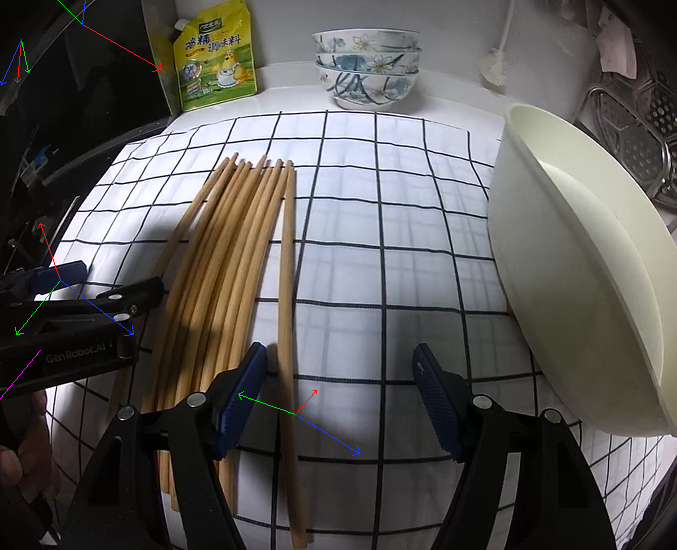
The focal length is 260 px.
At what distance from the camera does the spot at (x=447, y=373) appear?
9.0cm
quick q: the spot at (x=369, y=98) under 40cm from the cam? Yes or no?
Yes
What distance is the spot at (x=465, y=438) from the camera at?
6.3cm
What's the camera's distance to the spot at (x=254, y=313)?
13.3cm
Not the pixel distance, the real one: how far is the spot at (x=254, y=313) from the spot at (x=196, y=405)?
6.8cm
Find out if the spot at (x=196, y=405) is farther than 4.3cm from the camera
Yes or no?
Yes
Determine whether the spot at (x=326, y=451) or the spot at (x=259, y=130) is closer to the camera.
The spot at (x=326, y=451)
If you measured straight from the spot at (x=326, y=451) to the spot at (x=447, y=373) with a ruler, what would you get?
6.4cm
